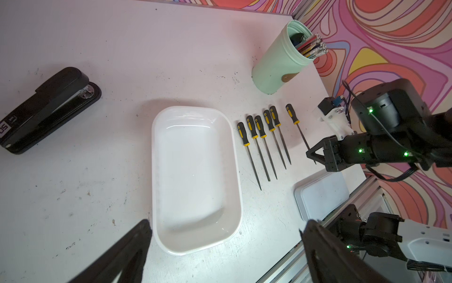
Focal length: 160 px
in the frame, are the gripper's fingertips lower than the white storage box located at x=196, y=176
Yes.
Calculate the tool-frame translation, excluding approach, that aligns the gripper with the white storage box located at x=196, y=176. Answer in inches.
2.7 inches left / 5.6 inches down.
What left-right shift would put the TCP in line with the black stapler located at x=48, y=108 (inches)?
11.2 inches left.
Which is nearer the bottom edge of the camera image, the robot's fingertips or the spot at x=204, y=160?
The robot's fingertips.
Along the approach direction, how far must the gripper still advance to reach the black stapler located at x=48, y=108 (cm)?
Around 18.3 centimetres.
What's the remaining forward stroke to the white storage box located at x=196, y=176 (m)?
Around 0.219 metres.
